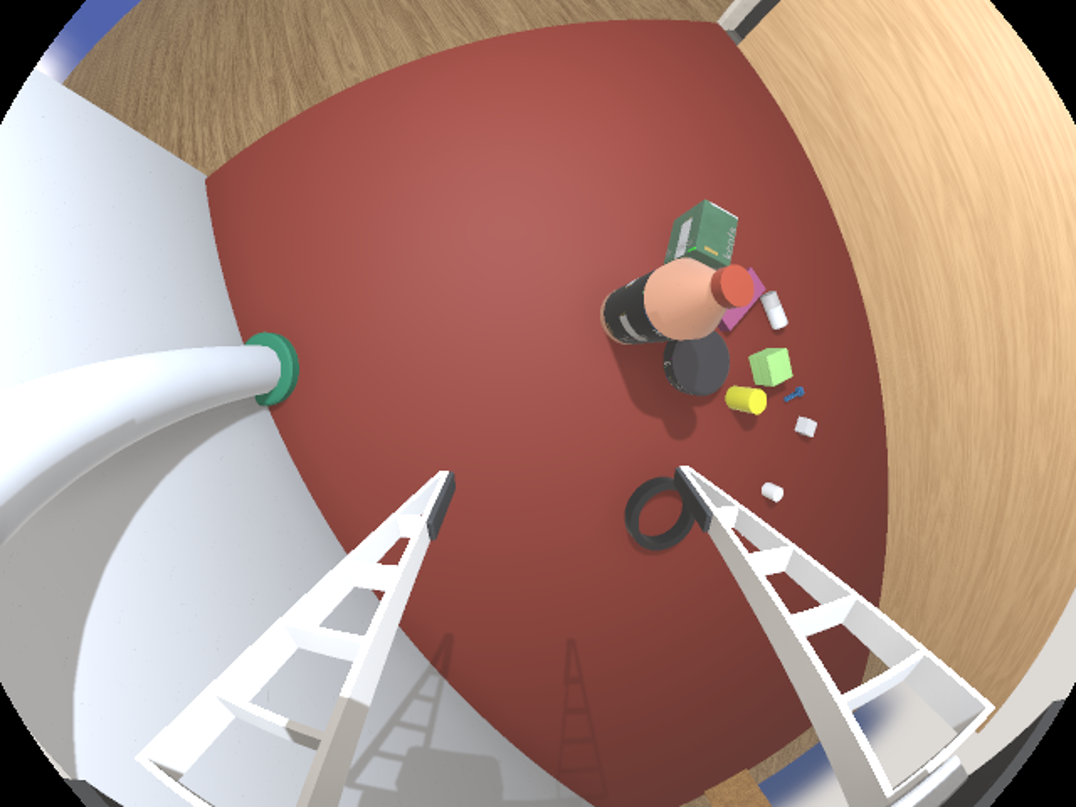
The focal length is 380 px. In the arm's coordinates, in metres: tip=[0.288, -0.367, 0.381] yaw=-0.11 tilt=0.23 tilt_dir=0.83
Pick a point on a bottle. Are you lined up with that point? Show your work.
Bottle: at (675, 303)
Where the gripper would land: (511, 395)
Offset right in the picture ≈ 0.115 m
Offset up in the picture ≈ 0.084 m
Picture right, in the arm's axes = (cos(yaw), sin(yaw)) = (cos(-0.11), sin(-0.11)) = (0.994, -0.110)
Picture up, in the arm's axes = (-sin(yaw), cos(yaw)) = (0.110, 0.994)
Move = offset right * picture right + offset up * picture up = 0.115 * (0.994, -0.110) + 0.084 * (0.110, 0.994) = (0.124, 0.071) m
Goal = tip + move = (0.288, -0.367) + (0.124, 0.071) = (0.412, -0.296) m
Length of the move = sqrt(0.124^2 + 0.071^2) = 0.143 m
Lined up (within 0.02 m)? 0.143 >= 0.02, so no
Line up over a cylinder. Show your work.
Cylinder: at (747, 399)
Where the gripper would land: (511, 395)
Offset right in the picture ≈ 0.287 m
Offset up in the picture ≈ -0.006 m
Picture right, in the arm's axes = (cos(yaw), sin(yaw)) = (cos(-0.11), sin(-0.11)) = (0.994, -0.110)
Picture up, in the arm's axes = (-sin(yaw), cos(yaw)) = (0.110, 0.994)
Move = offset right * picture right + offset up * picture up = 0.287 * (0.994, -0.110) + (-0.006) * (0.110, 0.994) = (0.285, -0.038) m
Goal = tip + move = (0.288, -0.367) + (0.285, -0.038) = (0.573, -0.405) m
Length of the move = sqrt(0.285^2 + (-0.038)^2) = 0.288 m
Lined up before the move (within 0.02 m)? 0.288 >= 0.02, so no
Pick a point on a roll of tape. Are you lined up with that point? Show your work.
Roll of tape: at (636, 505)
Where the gripper would land: (511, 395)
Offset right in the picture ≈ 0.147 m
Offset up in the picture ≈ -0.137 m
Picture right, in the arm's axes = (cos(yaw), sin(yaw)) = (cos(-0.11), sin(-0.11)) = (0.994, -0.110)
Picture up, in the arm's axes = (-sin(yaw), cos(yaw)) = (0.110, 0.994)
Move = offset right * picture right + offset up * picture up = 0.147 * (0.994, -0.110) + (-0.137) * (0.110, 0.994) = (0.131, -0.152) m
Goal = tip + move = (0.288, -0.367) + (0.131, -0.152) = (0.419, -0.519) m
Length of the move = sqrt(0.131^2 + (-0.152)^2) = 0.201 m
Lined up (within 0.02 m)? 0.201 >= 0.02, so no
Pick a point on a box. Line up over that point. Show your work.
Box: at (703, 236)
Where the gripper would land: (511, 395)
Offset right in the picture ≈ 0.205 m
Offset up in the picture ≈ 0.179 m
Picture right, in the arm's axes = (cos(yaw), sin(yaw)) = (cos(-0.11), sin(-0.11)) = (0.994, -0.110)
Picture up, in the arm's axes = (-sin(yaw), cos(yaw)) = (0.110, 0.994)
Move = offset right * picture right + offset up * picture up = 0.205 * (0.994, -0.110) + 0.179 * (0.110, 0.994) = (0.223, 0.155) m
Goal = tip + move = (0.288, -0.367) + (0.223, 0.155) = (0.511, -0.212) m
Length of the move = sqrt(0.223^2 + 0.155^2) = 0.272 m
Lined up before the move (within 0.02 m)? 0.272 >= 0.02, so no
